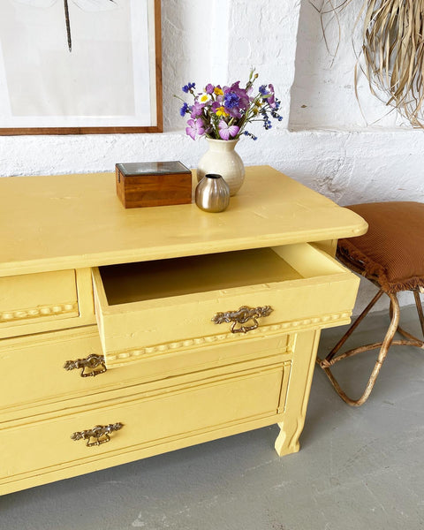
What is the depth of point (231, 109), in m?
1.241
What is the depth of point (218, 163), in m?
1.292
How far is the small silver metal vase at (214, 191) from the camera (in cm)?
119.0
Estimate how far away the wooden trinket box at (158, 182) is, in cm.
122.9
